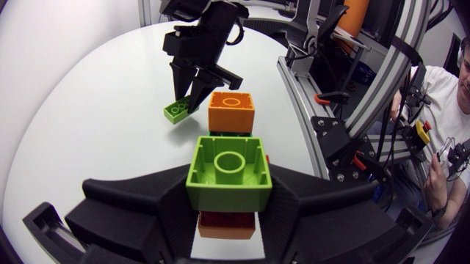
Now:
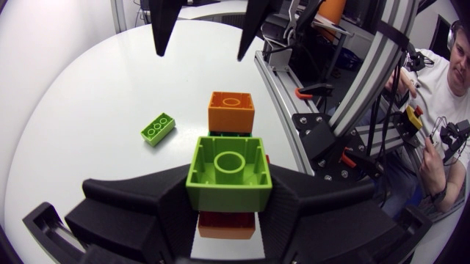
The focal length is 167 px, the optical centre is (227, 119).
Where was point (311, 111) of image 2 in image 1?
[327, 115]
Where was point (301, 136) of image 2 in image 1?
[318, 137]
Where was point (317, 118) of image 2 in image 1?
[333, 122]
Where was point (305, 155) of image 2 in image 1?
[321, 154]
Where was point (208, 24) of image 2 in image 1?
hidden
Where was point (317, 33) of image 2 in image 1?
[336, 45]
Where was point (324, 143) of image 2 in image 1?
[339, 144]
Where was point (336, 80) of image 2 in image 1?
[351, 93]
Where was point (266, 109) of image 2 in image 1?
[285, 110]
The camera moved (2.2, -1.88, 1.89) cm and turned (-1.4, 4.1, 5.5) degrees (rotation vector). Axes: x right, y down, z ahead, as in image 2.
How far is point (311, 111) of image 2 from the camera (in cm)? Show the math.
Match in image 1: (327, 115)
Lens distortion: too large to triangulate
Depth ≈ 32.0 cm
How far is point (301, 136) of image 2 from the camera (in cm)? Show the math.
Match in image 1: (318, 137)
Lens distortion: too large to triangulate
Depth ≈ 26.5 cm
